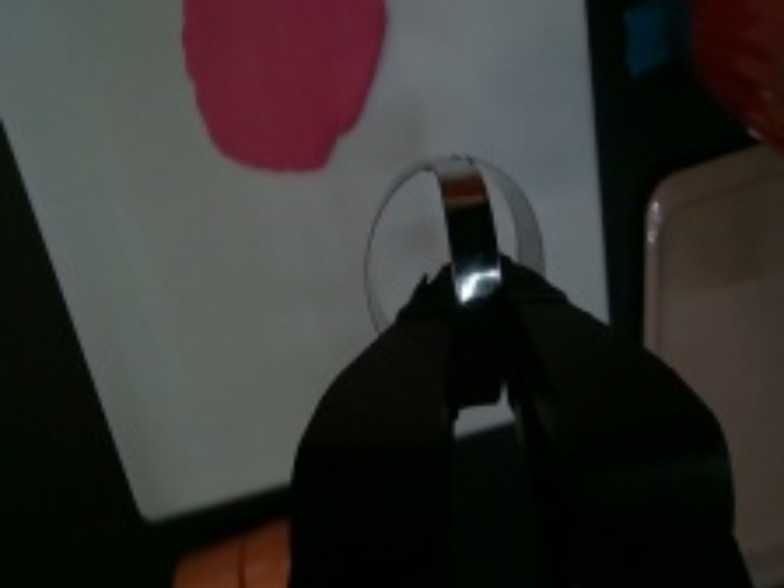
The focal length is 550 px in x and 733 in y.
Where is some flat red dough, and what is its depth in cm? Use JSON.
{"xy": [281, 33], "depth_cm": 25.5}
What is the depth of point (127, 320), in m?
0.280
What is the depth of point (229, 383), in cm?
29.3
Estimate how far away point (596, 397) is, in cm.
8.0
